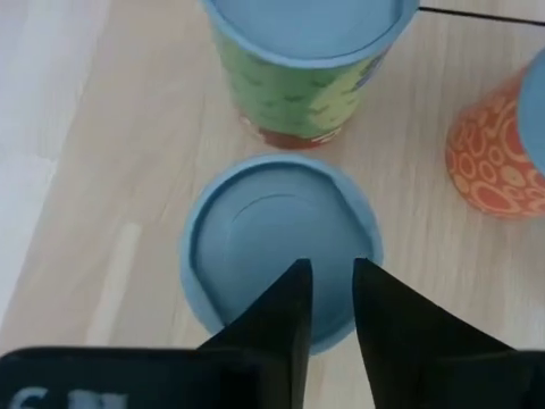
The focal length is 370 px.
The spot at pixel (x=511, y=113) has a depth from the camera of thirteen centimetres.
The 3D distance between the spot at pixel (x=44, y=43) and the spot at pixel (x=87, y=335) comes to seventeen centimetres.
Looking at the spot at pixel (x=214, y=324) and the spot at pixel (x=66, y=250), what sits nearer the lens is the spot at pixel (x=214, y=324).
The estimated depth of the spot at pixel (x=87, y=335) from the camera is twenty-one centimetres.
